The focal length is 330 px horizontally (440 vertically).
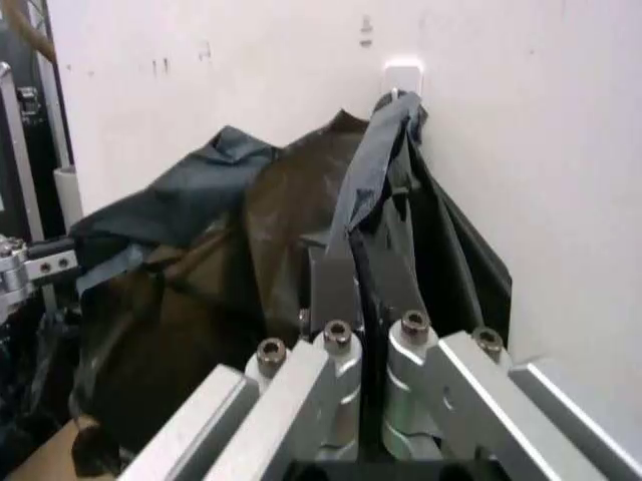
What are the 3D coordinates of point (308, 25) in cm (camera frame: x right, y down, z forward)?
(-1.5, -23.2, 46.3)

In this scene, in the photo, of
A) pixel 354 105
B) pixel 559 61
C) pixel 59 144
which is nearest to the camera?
pixel 559 61

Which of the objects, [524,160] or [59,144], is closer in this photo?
[524,160]

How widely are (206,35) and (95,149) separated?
0.378m

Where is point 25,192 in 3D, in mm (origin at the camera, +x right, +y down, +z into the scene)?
(-918, -117, 1006)

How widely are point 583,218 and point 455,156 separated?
0.489ft

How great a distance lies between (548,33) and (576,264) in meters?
0.199

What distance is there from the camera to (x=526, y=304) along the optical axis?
411mm

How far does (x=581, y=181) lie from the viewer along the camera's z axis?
364mm

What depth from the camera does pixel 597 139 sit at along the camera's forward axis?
1.151ft

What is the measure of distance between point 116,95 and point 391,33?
0.563 m

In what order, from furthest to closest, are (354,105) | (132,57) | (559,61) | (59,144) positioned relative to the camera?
(59,144), (132,57), (354,105), (559,61)

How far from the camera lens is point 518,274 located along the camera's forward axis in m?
0.409

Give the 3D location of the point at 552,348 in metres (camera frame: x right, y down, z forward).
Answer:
(0.295, 0.100, 0.408)

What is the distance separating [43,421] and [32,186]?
1.839 feet

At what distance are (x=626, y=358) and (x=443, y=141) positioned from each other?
0.283 m

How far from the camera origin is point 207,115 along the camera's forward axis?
57.2 cm

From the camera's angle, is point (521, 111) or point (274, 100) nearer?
point (521, 111)

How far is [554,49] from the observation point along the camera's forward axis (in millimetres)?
352

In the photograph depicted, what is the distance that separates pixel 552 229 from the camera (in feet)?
1.259

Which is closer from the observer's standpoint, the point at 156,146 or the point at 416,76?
the point at 416,76

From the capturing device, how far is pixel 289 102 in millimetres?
501

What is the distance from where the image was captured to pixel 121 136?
68.0cm
